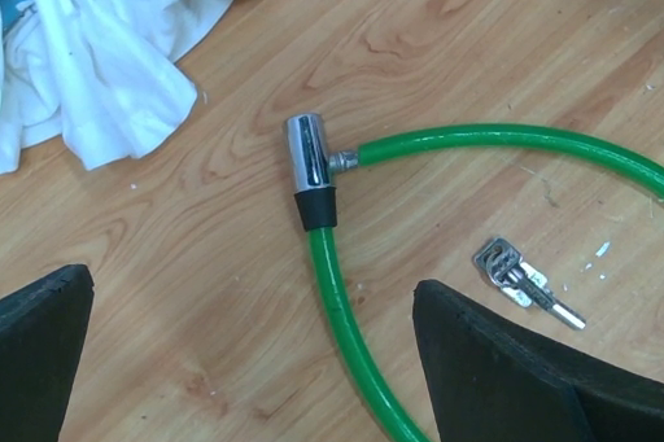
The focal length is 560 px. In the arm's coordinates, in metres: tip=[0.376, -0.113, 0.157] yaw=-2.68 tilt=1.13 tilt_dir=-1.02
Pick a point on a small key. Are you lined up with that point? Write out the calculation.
Small key: at (516, 278)
Where the gripper would land if it went straight down: (303, 320)
Error right in the picture ~ 0.104 m
Error up in the picture ~ 0.021 m
Picture right, in the arm's axes = (cos(yaw), sin(yaw)) = (cos(-2.68), sin(-2.68)) = (-0.895, -0.445)
Picture up, in the arm's axes = (-sin(yaw), cos(yaw)) = (0.445, -0.895)
Move = error right * picture right + error up * picture up = 0.104 * (-0.895, -0.445) + 0.021 * (0.445, -0.895) = (-0.084, -0.065) m
New position = tip + move = (0.376, -0.113) + (-0.084, -0.065) = (0.292, -0.178) m
Distance to move = sqrt((-0.084)**2 + (-0.065)**2) = 0.106 m
Lined up (within 0.02 m)? 0.106 >= 0.02, so no
